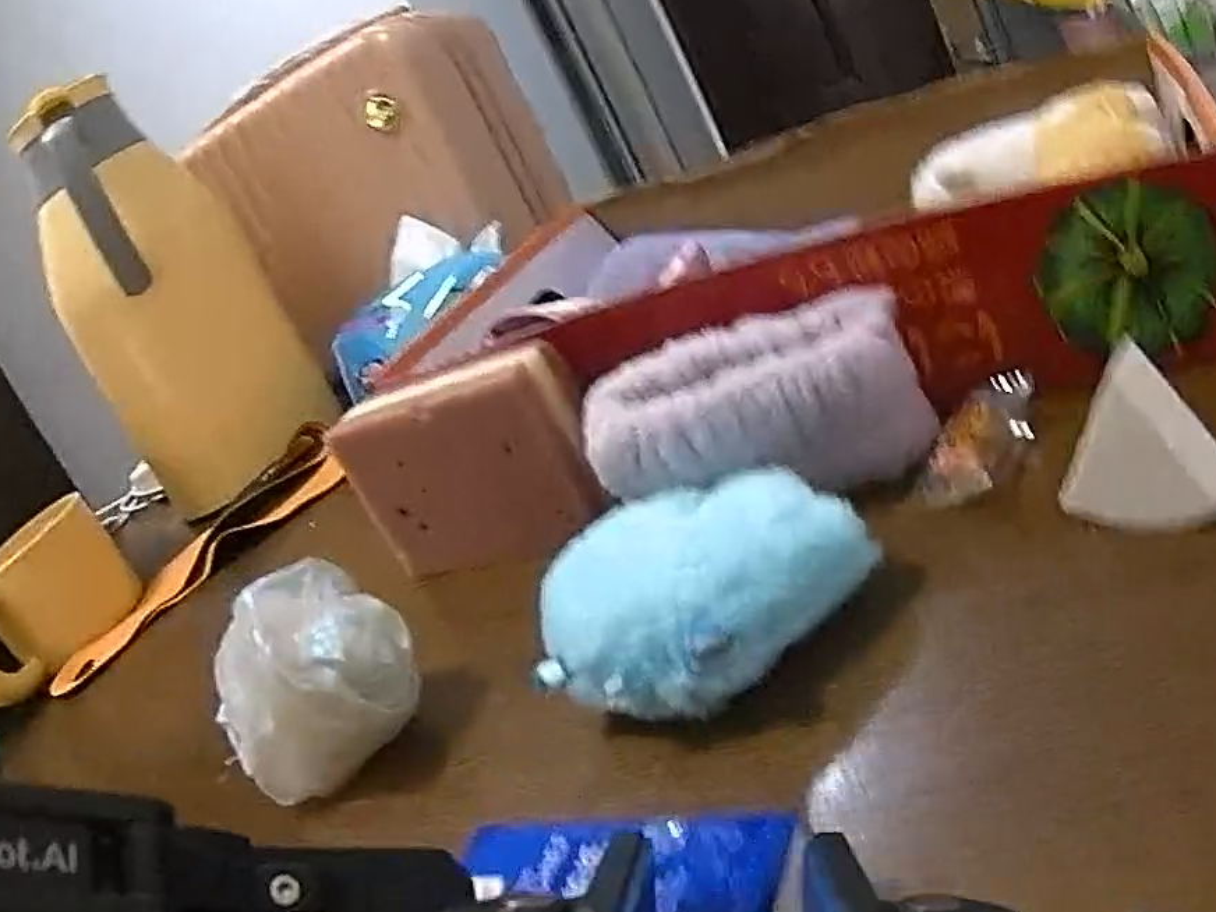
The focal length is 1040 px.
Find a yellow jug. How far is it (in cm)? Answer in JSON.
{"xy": [161, 294], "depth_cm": 56.9}
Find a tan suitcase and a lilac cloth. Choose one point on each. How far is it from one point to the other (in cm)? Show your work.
Tan suitcase: at (409, 112), depth ≈ 62.2 cm
Lilac cloth: at (810, 388), depth ≈ 29.2 cm
Gap across the image ≈ 36.4 cm
Depth gap = 62.2 − 29.2 = 33.0 cm
Total distance = √(gap across the image² + depth gap²) = √(36.4² + 33.0²) = 49.1 cm
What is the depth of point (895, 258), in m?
0.30
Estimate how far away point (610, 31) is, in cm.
384.3
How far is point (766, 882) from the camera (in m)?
0.14
